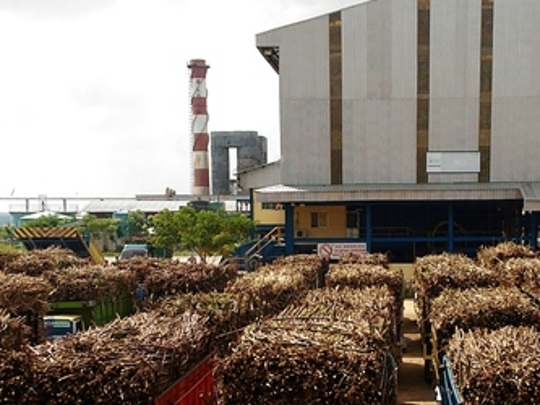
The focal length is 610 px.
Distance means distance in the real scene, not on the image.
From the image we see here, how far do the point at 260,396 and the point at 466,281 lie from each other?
1020 cm

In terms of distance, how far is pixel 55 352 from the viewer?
820 cm

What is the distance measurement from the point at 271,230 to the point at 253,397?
40.4m

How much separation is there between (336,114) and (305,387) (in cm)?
3108

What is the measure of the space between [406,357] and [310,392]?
12.7 m

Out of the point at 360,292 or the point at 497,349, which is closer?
the point at 497,349

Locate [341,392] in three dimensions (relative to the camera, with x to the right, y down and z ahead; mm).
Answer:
(890, 2361, 7357)

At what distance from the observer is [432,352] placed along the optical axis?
604 inches

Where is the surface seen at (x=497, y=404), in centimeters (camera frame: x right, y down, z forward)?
(268, 238, 690)

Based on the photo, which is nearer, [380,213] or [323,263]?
[323,263]

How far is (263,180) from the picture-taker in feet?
153

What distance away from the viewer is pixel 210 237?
42272 mm

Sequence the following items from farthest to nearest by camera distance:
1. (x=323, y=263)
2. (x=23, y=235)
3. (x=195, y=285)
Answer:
1. (x=23, y=235)
2. (x=323, y=263)
3. (x=195, y=285)

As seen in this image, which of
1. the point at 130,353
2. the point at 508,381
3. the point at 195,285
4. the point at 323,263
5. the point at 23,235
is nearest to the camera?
the point at 508,381

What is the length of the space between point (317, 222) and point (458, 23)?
14.7m

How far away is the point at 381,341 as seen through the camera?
9.47 metres

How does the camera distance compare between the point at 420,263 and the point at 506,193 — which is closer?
the point at 420,263

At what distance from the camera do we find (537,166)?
36086 millimetres

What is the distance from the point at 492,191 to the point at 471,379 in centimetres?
2993

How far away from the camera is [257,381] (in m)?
7.56

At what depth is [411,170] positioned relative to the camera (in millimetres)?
37114

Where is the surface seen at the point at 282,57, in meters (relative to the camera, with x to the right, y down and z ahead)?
(0.85, -8.72, 37.52)

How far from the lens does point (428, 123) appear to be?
36.9 meters
